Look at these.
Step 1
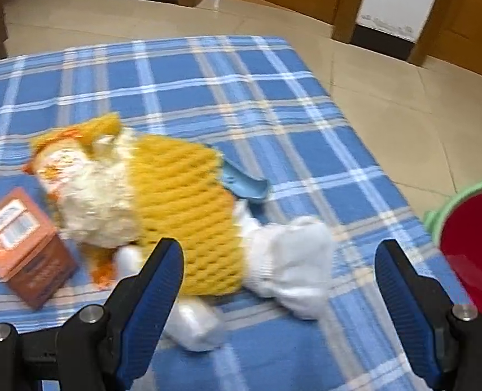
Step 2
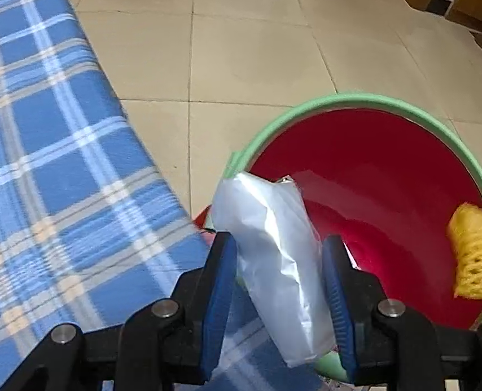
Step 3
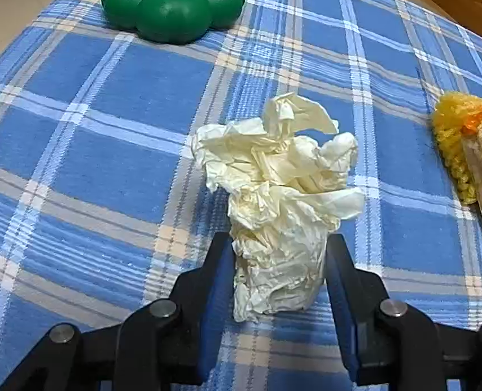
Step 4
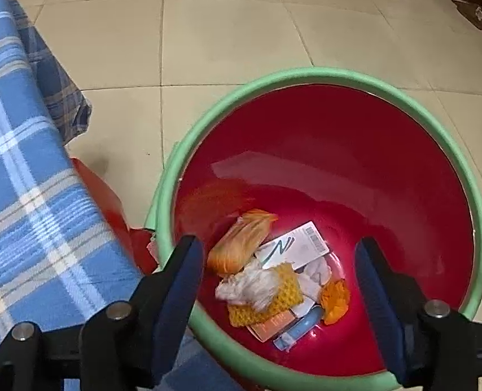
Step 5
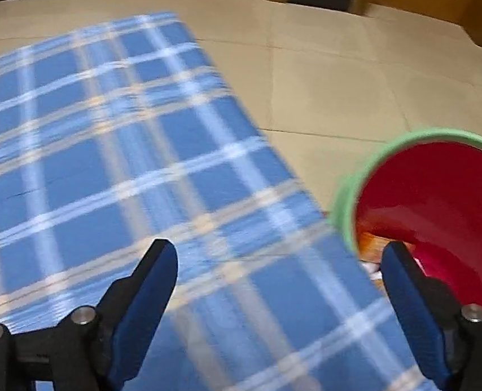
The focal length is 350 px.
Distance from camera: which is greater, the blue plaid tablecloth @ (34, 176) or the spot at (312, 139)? spot at (312, 139)
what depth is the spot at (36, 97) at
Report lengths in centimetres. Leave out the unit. 28
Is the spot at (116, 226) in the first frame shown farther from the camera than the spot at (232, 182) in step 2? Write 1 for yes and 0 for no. 1
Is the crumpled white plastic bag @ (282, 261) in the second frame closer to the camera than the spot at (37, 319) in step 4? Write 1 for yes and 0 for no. 1
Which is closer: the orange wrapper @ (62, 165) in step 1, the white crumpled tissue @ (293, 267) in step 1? white crumpled tissue
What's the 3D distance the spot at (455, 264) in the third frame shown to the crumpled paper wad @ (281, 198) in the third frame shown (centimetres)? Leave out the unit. 11
